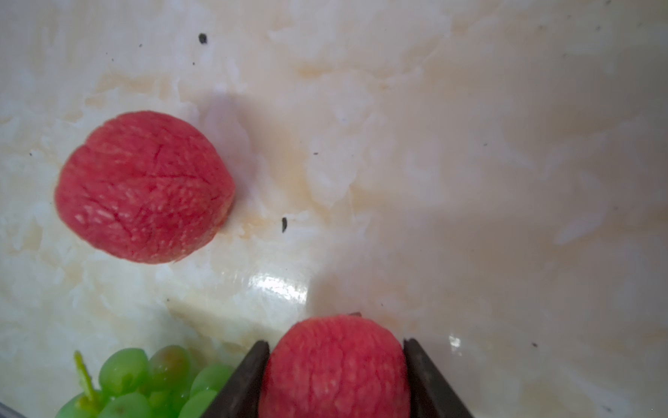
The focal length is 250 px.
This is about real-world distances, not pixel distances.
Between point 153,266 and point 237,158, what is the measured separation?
0.247ft

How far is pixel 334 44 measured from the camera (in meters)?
0.11

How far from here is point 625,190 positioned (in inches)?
3.60

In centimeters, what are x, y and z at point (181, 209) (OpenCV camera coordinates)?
(-5.2, 0.0, 8.7)

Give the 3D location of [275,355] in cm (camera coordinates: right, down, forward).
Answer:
(-1.9, 4.4, 8.1)

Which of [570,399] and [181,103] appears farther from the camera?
[181,103]

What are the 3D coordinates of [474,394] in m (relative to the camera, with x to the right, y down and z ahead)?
(0.059, 0.073, 0.106)

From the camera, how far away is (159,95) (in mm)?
133

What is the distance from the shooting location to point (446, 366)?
108mm

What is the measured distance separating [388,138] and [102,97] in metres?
0.16

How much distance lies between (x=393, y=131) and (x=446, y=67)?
3.1 centimetres

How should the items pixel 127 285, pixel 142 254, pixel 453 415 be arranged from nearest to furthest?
pixel 453 415, pixel 142 254, pixel 127 285

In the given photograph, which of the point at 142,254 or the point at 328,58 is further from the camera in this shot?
the point at 328,58

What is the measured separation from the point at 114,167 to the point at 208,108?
6.0cm

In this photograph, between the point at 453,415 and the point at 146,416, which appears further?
the point at 146,416

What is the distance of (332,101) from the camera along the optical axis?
0.370 ft

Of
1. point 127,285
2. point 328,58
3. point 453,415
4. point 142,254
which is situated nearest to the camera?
point 453,415

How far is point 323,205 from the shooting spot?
0.12m

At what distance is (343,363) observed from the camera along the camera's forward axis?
0.07 meters

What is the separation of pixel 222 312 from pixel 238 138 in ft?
0.27

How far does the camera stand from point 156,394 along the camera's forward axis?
4.32 inches

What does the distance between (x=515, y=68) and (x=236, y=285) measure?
0.15m

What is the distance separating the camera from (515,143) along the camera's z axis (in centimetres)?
9.8
